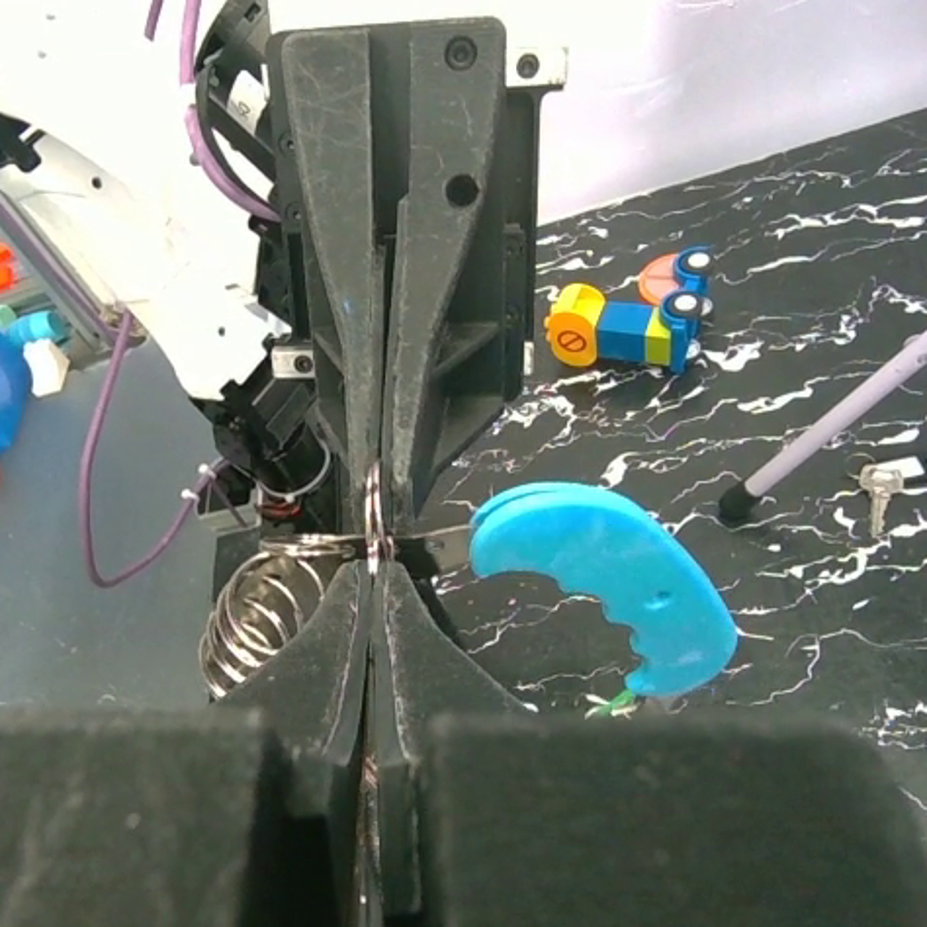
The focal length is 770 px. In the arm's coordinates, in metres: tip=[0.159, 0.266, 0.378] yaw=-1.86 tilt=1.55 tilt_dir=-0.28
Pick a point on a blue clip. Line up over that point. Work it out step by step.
Blue clip: pixel (573, 532)
Where the gripper would land: (582, 915)
Offset right in the image ≈ 0.039 m
Offset up in the image ≈ 0.010 m
Image right, in the arm's axes = (cos(yaw), sin(yaw)) = (cos(-1.86), sin(-1.86)) = (-0.285, -0.958)
Image up, in the arm's axes = (-sin(yaw), cos(yaw)) = (0.958, -0.285)
Move = offset right × image right + offset up × image up = 0.039 × (-0.285, -0.958) + 0.010 × (0.958, -0.285) = (-0.002, -0.040) m
Target = tip + move = (0.159, 0.266) + (-0.002, -0.040) = (0.157, 0.226) m
Length of the move = √((-0.002)² + (-0.040)²) = 0.040 m
Lined up already (within 0.02 m)? 0.040 ≥ 0.02, so no
